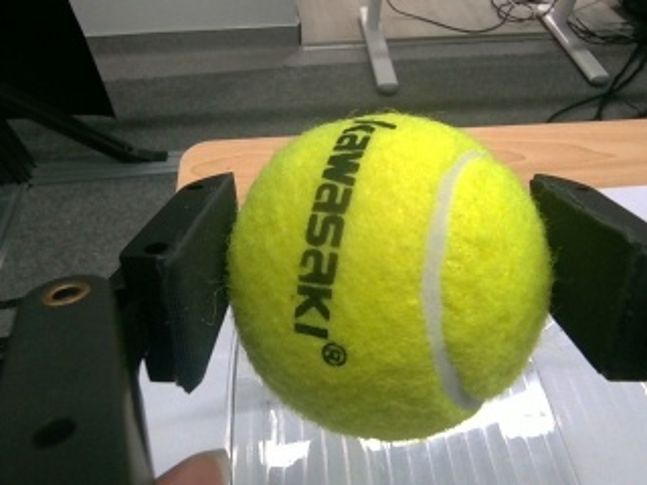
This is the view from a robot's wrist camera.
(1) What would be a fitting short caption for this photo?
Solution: Tennis ball between gripper jaws
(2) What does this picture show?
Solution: A bright yellow-green tennis ball sits between two black gripper jaws, with a table and a grey floor behind it.
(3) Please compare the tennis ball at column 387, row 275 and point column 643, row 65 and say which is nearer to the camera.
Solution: The tennis ball at column 387, row 275
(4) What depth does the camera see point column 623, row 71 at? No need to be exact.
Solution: 152cm
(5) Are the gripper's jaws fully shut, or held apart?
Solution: Held apart
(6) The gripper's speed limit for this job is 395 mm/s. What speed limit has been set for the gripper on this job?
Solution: The gripper's speed limit is 395 mm/s.
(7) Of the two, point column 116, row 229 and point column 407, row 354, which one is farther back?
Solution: Point column 116, row 229
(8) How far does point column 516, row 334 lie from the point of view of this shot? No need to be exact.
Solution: 8cm
